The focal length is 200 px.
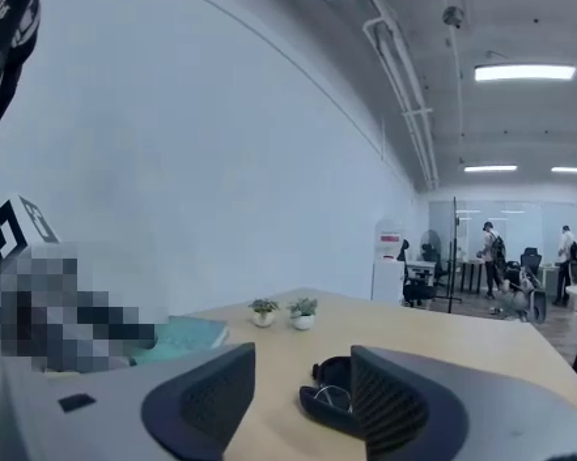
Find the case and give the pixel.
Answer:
(326, 398)

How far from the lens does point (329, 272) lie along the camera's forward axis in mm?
1346

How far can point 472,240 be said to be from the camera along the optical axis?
3.26m

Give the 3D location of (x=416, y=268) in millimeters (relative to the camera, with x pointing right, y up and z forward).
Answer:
(2083, -593, 2782)

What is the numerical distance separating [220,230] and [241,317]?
34.9cm

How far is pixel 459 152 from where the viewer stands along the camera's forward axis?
3.50 meters

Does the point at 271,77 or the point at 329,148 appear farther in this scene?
the point at 329,148

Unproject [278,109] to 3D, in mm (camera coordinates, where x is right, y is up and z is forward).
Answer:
(-63, 671, 1005)

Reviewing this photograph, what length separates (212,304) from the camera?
0.71m

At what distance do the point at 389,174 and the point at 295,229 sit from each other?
2.17 metres

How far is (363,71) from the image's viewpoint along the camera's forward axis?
2058 mm

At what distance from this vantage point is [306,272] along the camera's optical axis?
1157mm

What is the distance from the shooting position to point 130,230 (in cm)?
52.1

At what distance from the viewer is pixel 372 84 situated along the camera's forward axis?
229.5 centimetres

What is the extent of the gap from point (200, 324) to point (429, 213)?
5.15m

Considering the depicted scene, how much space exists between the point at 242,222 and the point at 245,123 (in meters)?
0.46

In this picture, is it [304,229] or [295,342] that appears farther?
[304,229]

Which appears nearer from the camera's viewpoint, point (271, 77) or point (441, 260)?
point (271, 77)
